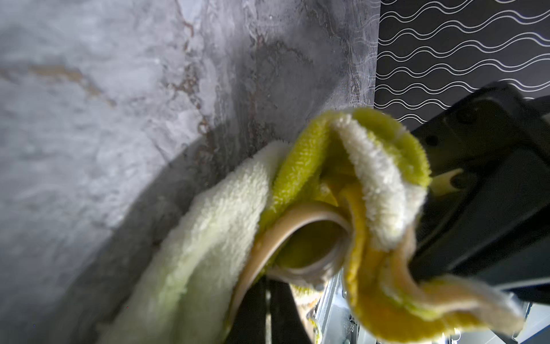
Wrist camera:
<question>Distance of pixel [295, 31] relative to the beige strap at [261, 247]?</question>
<answer>about 11.1 centimeters</answer>
<question>How far would I have to move to get from pixel [272, 222] to pixel [247, 13] in a straight line?</question>
<answer>about 8.0 centimeters</answer>
<question>Checking: how far is the beige strap at [261, 247] from my camera right now?</question>
<answer>about 6.6 centimeters</answer>
<question>What's the 3D distance pixel [239, 253] to pixel [248, 36]?</question>
<answer>about 8.0 centimeters</answer>
